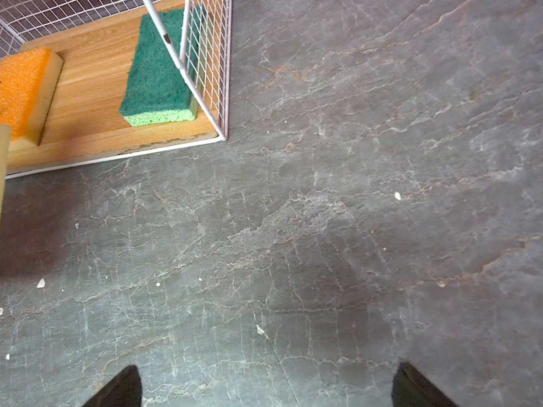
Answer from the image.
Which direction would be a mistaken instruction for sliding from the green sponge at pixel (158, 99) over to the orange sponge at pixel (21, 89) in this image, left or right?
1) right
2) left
1

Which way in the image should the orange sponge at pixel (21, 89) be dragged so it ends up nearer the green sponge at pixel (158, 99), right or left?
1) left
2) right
2

